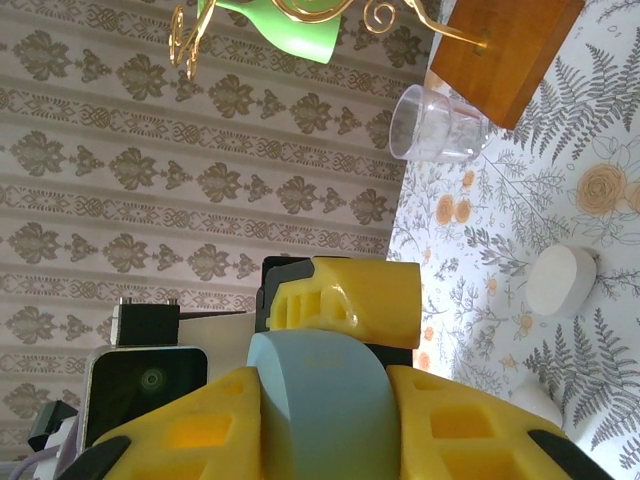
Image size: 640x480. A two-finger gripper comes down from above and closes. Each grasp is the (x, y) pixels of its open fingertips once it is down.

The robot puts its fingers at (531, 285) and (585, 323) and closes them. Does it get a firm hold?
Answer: Yes

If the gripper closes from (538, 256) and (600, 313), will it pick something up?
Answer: Yes

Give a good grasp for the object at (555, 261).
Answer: [[536, 252], [610, 308]]

